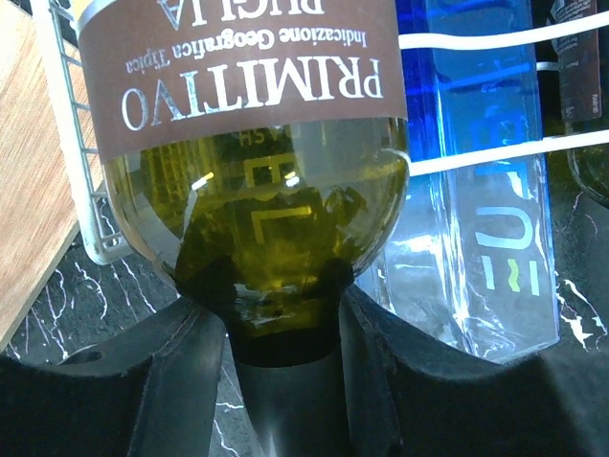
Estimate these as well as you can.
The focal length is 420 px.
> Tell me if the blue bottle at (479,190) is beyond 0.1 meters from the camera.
Yes
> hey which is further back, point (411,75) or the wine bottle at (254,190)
Point (411,75)
